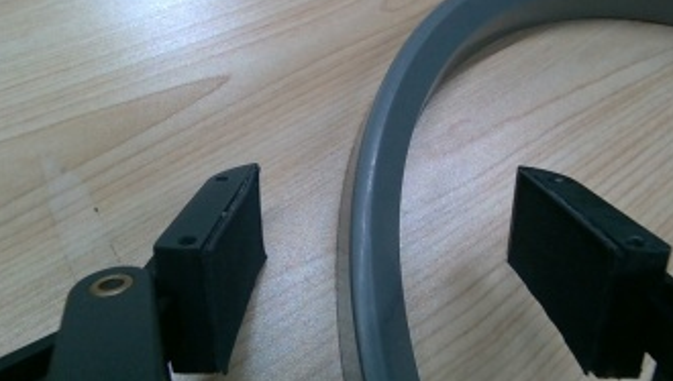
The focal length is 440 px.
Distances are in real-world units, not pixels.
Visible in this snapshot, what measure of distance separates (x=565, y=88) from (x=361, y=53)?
7.1cm

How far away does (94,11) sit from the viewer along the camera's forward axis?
14.0 centimetres

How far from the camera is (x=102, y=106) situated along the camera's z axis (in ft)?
0.405

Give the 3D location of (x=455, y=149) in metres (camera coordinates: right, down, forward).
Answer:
(0.036, -0.012, 0.131)

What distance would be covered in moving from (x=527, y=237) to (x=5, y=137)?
0.129 m

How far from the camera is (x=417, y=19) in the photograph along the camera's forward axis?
6.17 inches

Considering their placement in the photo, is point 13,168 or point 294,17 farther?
point 294,17

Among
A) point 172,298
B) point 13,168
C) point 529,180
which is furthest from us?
point 13,168

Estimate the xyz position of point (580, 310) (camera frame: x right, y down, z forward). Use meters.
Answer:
(0.041, 0.020, 0.073)

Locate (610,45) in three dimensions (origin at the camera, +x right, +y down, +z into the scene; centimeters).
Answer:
(10.5, -5.5, 16.3)

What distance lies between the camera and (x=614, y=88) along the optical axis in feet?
0.499

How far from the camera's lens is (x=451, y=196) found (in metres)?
0.123

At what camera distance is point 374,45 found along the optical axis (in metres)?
0.148

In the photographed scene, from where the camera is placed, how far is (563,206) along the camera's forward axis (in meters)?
0.077

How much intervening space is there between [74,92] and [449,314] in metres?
0.117

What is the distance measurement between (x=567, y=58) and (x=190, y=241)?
14.9cm

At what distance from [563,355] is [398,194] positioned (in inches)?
2.30

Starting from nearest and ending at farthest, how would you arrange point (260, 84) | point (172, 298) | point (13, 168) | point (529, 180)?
point (172, 298) → point (529, 180) → point (13, 168) → point (260, 84)

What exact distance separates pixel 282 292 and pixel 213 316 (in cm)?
3.9

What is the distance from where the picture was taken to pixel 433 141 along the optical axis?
0.131m

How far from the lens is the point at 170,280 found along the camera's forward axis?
0.066m

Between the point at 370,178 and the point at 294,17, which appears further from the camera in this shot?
the point at 294,17

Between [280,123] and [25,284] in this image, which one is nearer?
[25,284]
